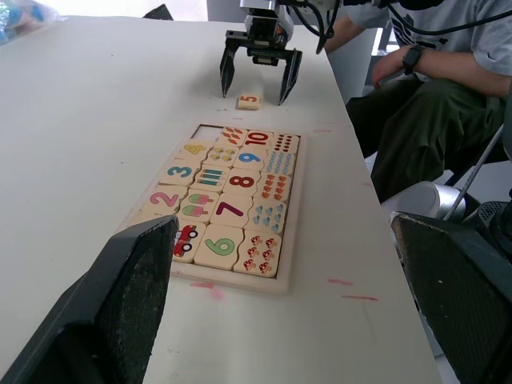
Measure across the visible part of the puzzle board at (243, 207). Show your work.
Actual size ≈ 12.6 cm
Edge pixels: (144, 194), (297, 215)
Apparent size = √((297 − 144)² + (215 − 194)²) = 154 px
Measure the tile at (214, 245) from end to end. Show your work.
Actual size ≈ 2.5 cm
Edge pixels: (201, 243), (236, 249)
Apparent size = √((236 − 201)² + (249 − 243)²) = 36 px
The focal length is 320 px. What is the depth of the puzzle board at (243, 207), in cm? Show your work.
Depth = focal length × actual size ÷ apparent size = 320 × 12.6 ÷ 154 = 26.2 cm
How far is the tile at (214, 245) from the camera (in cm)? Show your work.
Depth = focal length × actual size ÷ apparent size = 320 × 2.5 ÷ 36 = 22.2 cm
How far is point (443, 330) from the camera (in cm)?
7.5
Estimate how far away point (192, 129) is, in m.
0.349
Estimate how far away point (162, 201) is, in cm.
25.2
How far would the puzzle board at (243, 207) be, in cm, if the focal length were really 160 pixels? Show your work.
Depth = focal length × actual size ÷ apparent size = 160 × 12.6 ÷ 154 = 13.1 cm
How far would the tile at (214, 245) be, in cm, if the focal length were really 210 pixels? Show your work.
Depth = focal length × actual size ÷ apparent size = 210 × 2.5 ÷ 36 = 14.6 cm
